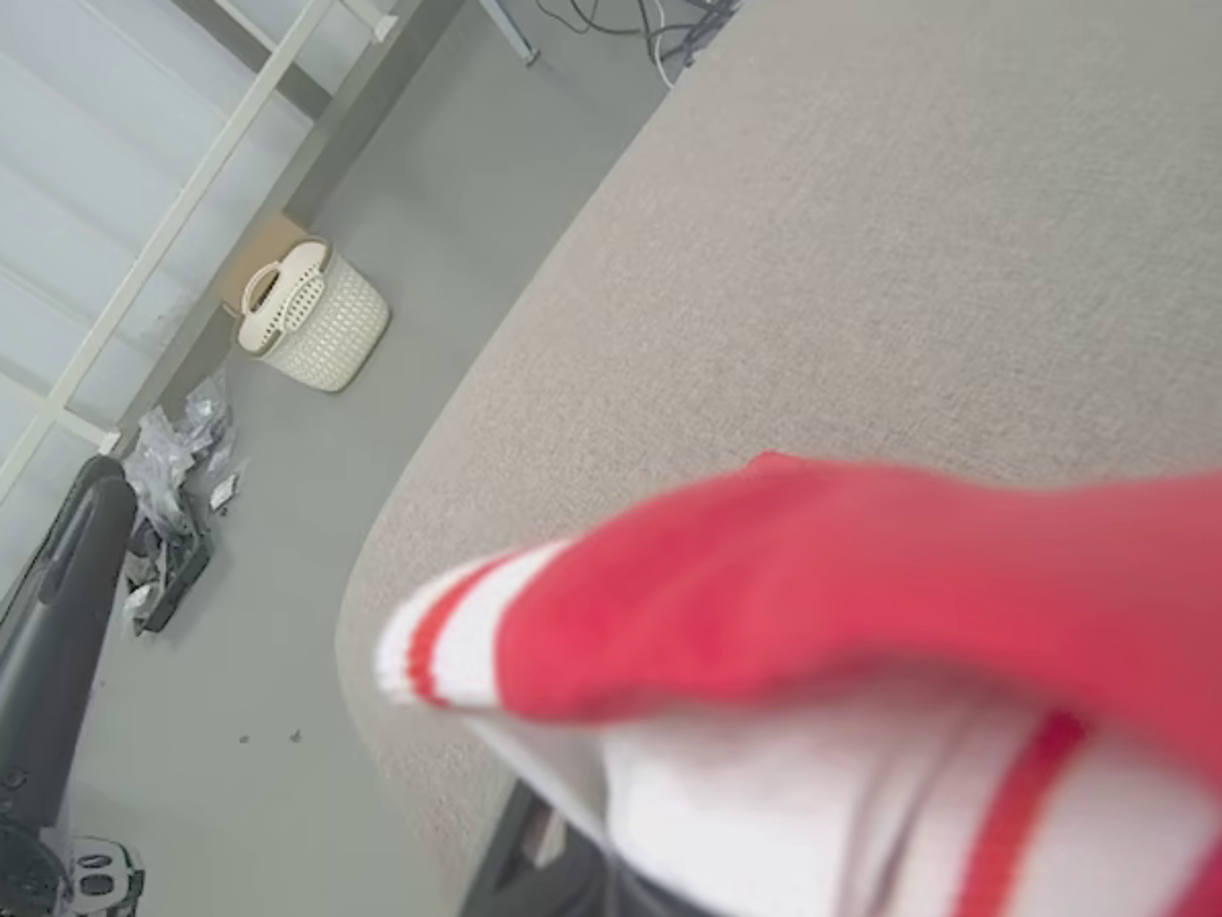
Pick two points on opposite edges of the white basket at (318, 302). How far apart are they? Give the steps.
Physical span: about 18.9 cm
Edge pixels: (275, 368), (345, 263)
Span in the image = sqrt((345 - 275)^2 + (368 - 263)^2) = 126 px
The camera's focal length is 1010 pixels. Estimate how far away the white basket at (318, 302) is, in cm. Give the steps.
Distance = focal length * physical span / span in the image = 1010 * 18.9 / 126 = 151.5 cm
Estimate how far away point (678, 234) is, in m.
0.468
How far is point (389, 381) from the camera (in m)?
1.475
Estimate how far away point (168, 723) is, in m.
1.482
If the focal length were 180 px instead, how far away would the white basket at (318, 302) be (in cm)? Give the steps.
Distance = focal length * physical span / span in the image = 180 * 18.9 / 126 = 27.0 cm
